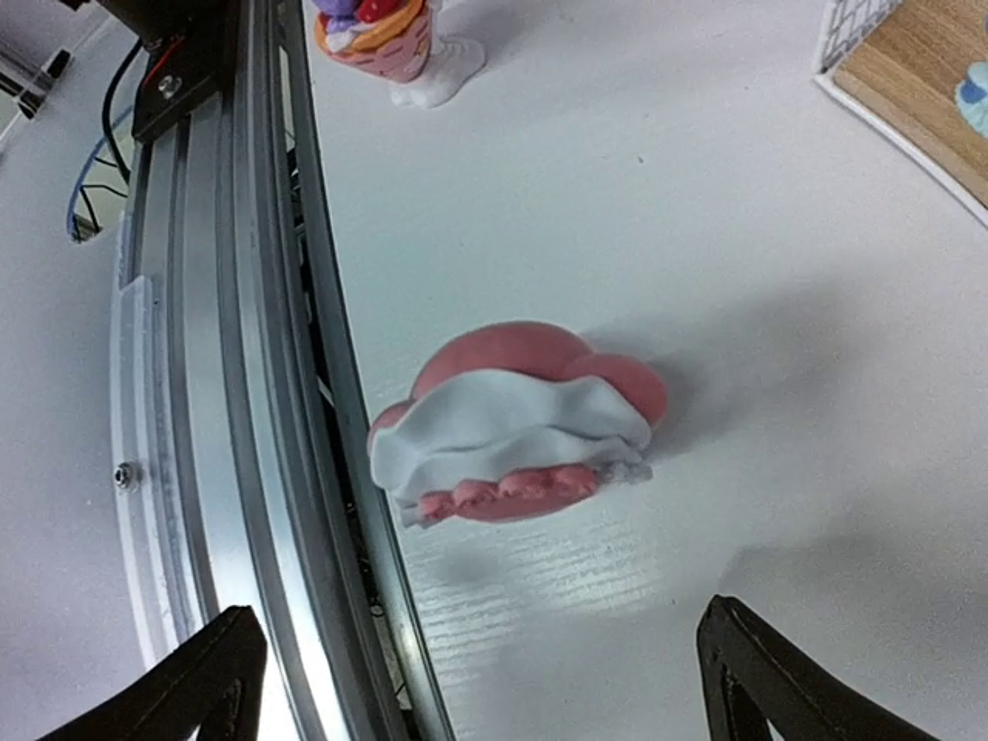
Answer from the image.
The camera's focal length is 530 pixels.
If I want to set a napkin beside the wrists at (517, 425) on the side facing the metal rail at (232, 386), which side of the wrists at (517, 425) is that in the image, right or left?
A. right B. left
B. left
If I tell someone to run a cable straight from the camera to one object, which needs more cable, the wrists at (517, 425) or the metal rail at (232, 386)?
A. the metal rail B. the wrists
A. the metal rail
